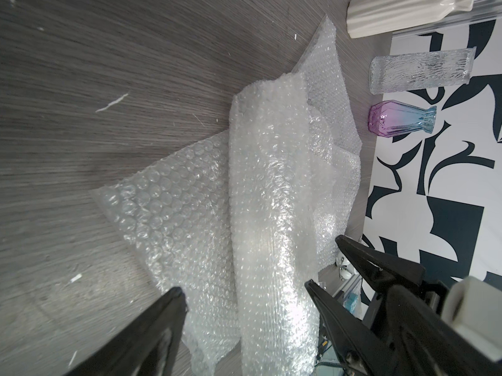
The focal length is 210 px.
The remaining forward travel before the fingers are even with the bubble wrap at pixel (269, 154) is 114 millimeters.
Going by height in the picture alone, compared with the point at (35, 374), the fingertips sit higher.
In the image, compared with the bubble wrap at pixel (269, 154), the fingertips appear lower.
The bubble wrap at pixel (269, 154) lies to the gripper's left.
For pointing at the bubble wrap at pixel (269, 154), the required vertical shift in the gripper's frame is up.
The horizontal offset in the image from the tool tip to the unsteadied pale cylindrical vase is 156 millimeters to the right.
